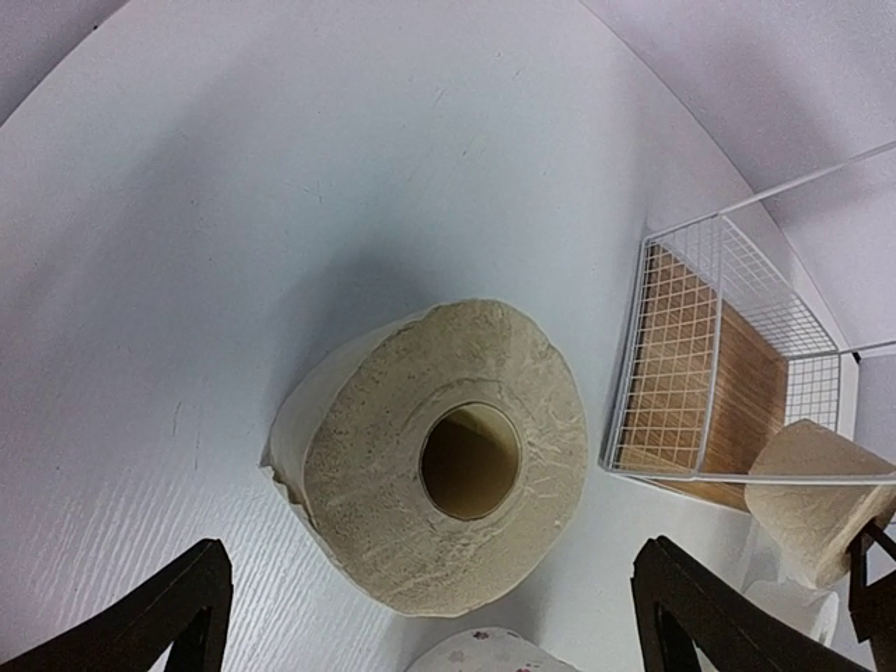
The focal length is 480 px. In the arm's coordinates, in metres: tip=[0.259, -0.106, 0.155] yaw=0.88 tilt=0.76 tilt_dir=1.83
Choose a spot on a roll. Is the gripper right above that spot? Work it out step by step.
Roll: pixel (478, 493)
Where the gripper would land: (353, 521)
Gap right in the image ≈ 0.051 m
Gap up in the image ≈ 0.004 m
Image right, in the arm's axes = (cos(yaw), sin(yaw)) = (cos(0.88), sin(0.88)) = (0.637, 0.771)
Image up, in the arm's axes = (-sin(yaw), cos(yaw)) = (-0.771, 0.637)
Move = gap right × image right + gap up × image up = 0.051 × (0.637, 0.771) + 0.004 × (-0.771, 0.637) = (0.029, 0.042) m
New position = tip + move = (0.259, -0.106) + (0.029, 0.042) = (0.288, -0.064) m
Distance to move = √(0.029² + 0.042²) = 0.051 m
Lined up (within 0.02 m)? 0.051 ≥ 0.02, so no
